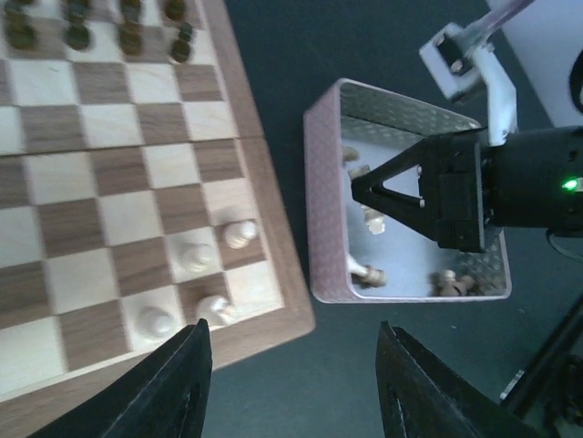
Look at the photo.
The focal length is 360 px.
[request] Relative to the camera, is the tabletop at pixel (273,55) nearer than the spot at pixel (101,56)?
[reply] No
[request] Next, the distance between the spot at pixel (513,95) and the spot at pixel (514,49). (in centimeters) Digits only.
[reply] 47.0
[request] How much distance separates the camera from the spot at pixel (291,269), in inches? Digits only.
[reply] 9.7
